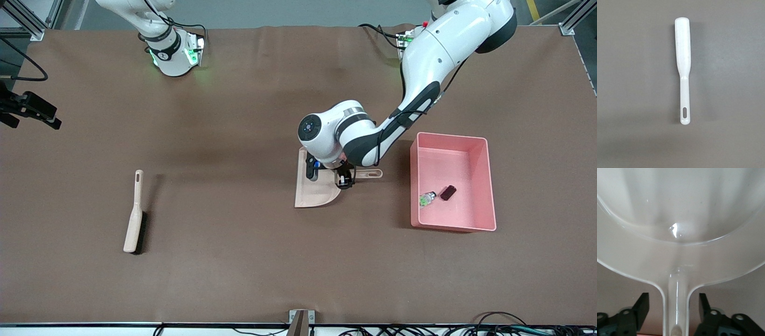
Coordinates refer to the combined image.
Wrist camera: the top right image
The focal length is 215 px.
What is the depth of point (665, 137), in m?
0.62
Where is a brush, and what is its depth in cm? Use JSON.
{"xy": [683, 68], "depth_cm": 55.7}
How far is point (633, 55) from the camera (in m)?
0.60
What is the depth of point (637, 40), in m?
0.60
